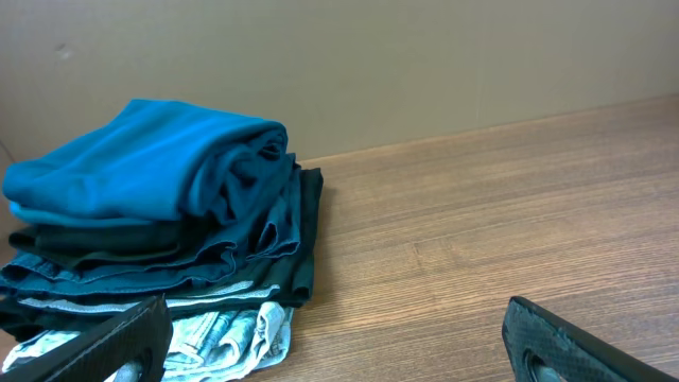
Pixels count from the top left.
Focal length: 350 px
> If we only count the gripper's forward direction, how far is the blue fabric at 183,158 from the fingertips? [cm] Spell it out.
Twenty-one centimetres.
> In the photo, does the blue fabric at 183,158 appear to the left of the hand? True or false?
True.
